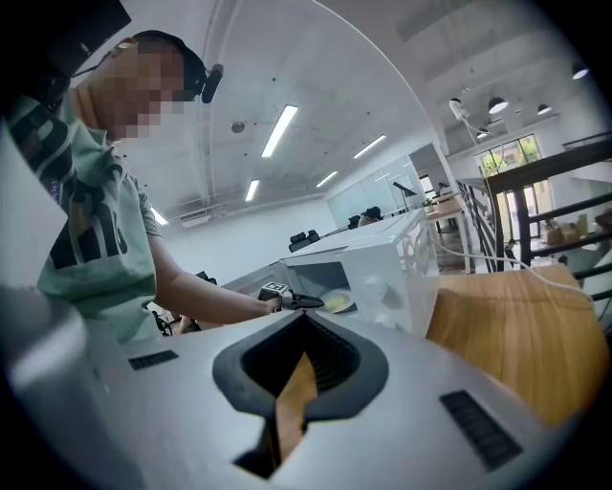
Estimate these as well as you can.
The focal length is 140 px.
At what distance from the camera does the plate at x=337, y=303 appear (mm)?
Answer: The camera is 470 millimetres from the plate at x=337, y=303.
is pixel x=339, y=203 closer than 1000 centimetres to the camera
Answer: Yes.
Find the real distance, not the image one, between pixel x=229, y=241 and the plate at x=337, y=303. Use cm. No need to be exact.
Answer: approx 531 centimetres
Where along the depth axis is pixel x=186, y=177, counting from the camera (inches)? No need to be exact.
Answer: Estimated at 109 inches.
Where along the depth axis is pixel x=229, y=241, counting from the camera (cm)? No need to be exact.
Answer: Pixel x=229, y=241 sits about 489 centimetres away.
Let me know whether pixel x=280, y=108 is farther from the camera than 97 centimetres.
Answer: Yes.
